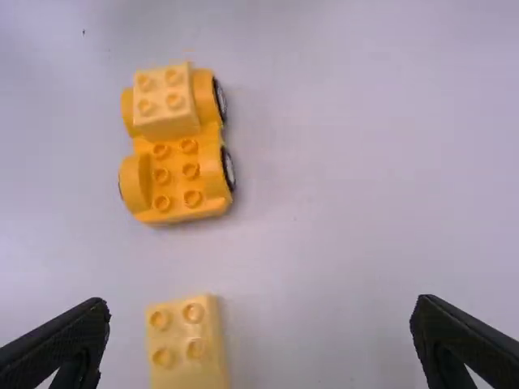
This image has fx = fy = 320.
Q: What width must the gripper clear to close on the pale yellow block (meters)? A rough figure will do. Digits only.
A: 0.03
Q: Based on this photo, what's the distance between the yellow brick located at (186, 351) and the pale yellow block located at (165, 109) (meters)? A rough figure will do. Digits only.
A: 0.12
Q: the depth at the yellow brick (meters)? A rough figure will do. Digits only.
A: 0.15
